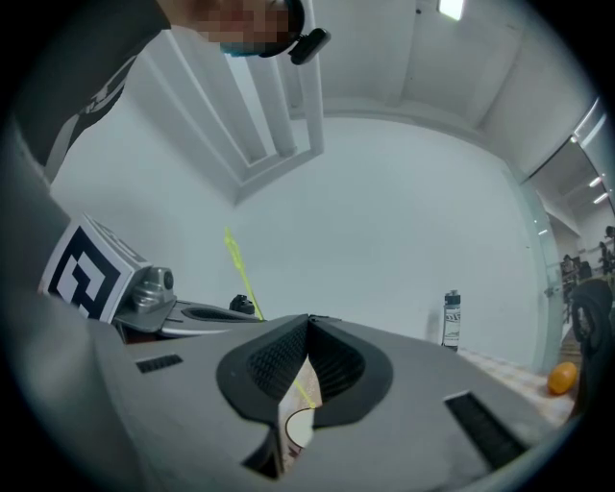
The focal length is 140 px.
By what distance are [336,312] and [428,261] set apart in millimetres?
506

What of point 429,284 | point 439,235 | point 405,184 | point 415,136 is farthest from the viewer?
point 415,136

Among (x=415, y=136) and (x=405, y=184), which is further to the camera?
(x=415, y=136)

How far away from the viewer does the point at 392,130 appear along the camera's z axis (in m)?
0.919

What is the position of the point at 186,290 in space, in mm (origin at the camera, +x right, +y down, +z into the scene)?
(-549, 208, 528)

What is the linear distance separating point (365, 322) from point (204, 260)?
0.813 meters

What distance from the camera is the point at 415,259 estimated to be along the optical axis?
23.60 inches

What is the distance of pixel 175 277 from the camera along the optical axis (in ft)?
1.561

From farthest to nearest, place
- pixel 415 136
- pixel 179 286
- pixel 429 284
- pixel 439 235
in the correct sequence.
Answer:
1. pixel 415 136
2. pixel 439 235
3. pixel 429 284
4. pixel 179 286

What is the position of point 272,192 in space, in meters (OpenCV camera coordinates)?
(-0.215, -0.313, 0.829)

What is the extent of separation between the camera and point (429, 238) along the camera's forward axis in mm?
620

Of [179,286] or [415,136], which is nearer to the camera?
[179,286]

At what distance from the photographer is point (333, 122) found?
1.014 m

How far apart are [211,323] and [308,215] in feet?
2.273

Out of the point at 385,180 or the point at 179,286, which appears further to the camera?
the point at 385,180

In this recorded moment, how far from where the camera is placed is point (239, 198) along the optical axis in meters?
0.857

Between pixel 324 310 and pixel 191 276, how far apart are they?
0.627 meters

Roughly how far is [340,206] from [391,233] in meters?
0.293

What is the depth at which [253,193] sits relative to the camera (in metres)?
0.851

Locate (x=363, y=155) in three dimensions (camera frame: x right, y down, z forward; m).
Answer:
(0.371, -0.599, 0.846)

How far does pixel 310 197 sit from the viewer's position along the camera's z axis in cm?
78.1

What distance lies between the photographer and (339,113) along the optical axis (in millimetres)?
1062

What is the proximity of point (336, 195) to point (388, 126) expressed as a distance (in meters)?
0.934
